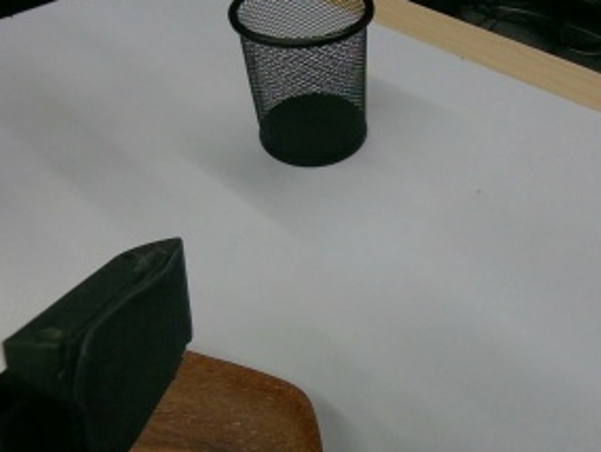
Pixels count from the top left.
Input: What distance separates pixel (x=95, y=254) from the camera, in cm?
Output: 30.1cm.
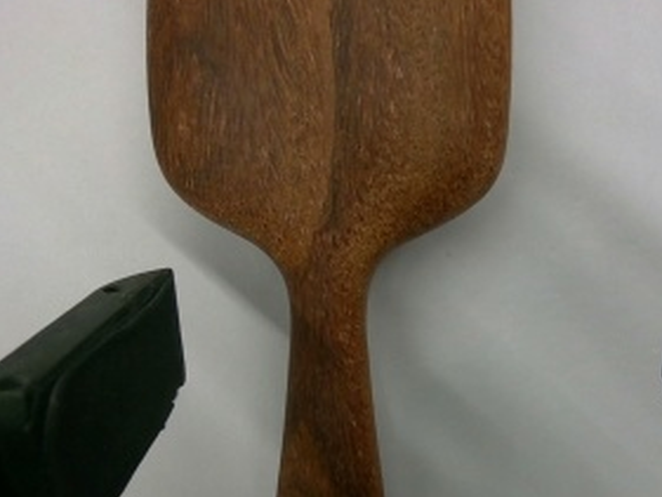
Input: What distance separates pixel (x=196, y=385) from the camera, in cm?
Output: 14.3cm.
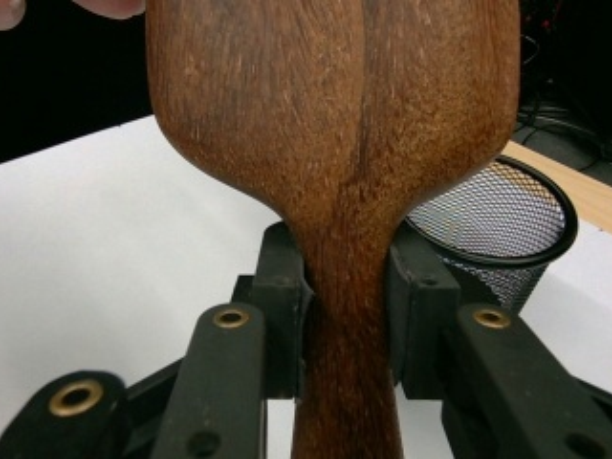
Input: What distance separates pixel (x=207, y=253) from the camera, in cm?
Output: 31.3cm.
